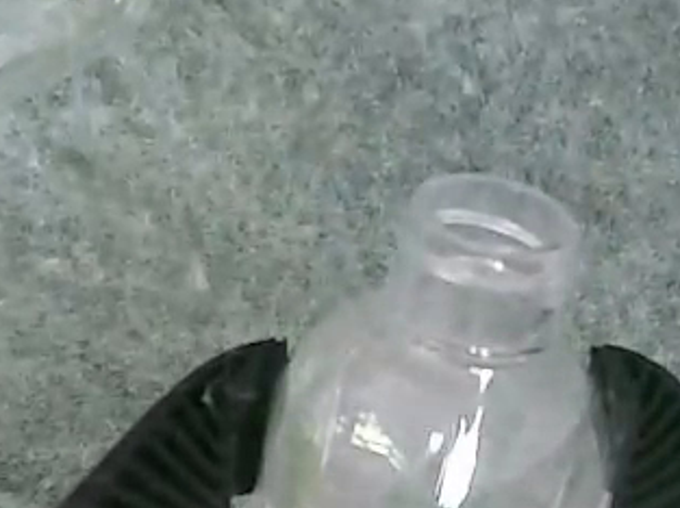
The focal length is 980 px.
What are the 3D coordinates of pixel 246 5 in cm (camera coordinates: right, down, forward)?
(-1.8, -4.7, 18.9)

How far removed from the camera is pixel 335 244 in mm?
204

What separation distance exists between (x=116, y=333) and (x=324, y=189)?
53mm

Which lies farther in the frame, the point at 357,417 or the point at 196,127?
the point at 196,127

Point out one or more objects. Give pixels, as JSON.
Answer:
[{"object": "clear bottle", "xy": [439, 441]}]

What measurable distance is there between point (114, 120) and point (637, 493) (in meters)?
0.131

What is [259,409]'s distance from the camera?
126mm

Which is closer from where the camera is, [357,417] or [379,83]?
[357,417]

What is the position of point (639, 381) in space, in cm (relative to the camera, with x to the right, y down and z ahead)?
(3.9, 1.7, 12.5)

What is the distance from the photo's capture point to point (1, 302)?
0.695 feet

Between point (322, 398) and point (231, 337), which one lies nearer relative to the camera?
point (322, 398)

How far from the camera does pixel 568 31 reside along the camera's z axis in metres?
0.187

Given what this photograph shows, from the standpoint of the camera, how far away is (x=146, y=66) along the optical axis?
0.636 feet

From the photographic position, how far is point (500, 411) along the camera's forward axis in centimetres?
13.2

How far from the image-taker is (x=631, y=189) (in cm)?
19.8

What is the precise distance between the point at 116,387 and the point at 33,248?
0.112ft

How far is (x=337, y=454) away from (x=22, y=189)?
103mm

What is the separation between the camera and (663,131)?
0.193 meters
